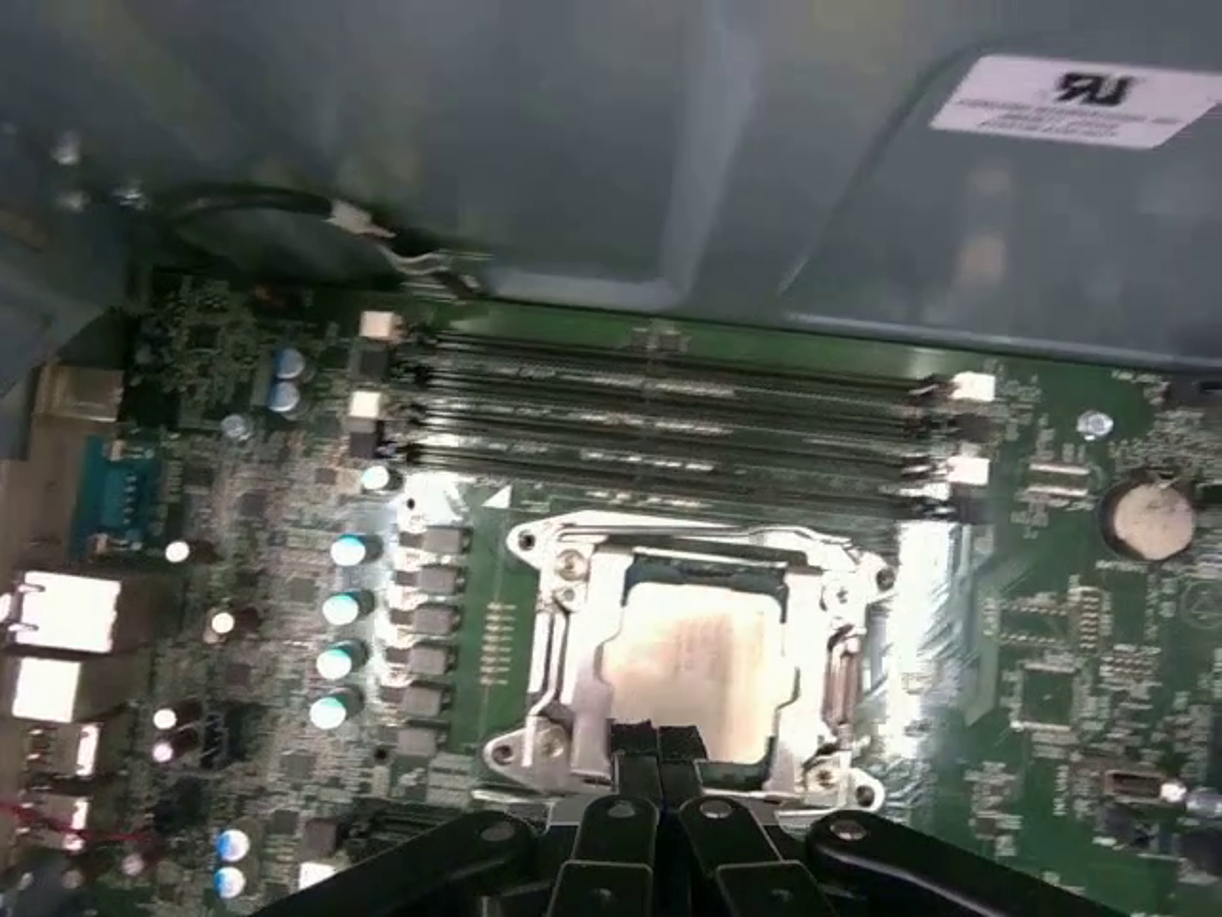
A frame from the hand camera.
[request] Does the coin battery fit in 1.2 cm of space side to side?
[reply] no
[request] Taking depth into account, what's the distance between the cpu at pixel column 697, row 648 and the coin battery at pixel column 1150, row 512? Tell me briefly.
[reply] Approximately 12 cm.
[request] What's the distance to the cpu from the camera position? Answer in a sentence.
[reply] It's about 19 cm away.
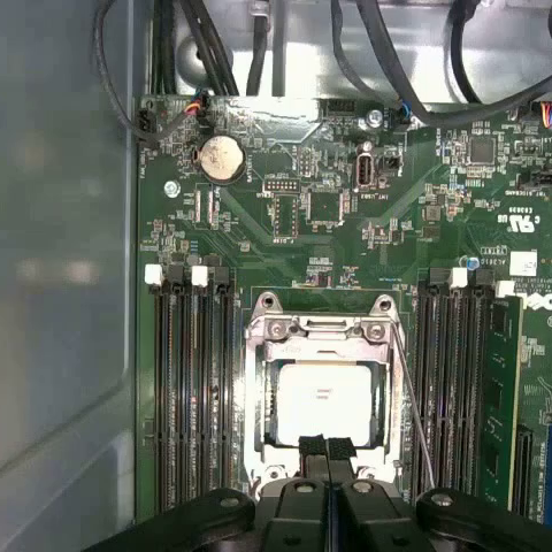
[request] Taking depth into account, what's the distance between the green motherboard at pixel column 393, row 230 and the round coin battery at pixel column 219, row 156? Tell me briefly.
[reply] Approximately 9 cm.
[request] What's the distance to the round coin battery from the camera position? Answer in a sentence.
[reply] It's about 21 cm away.
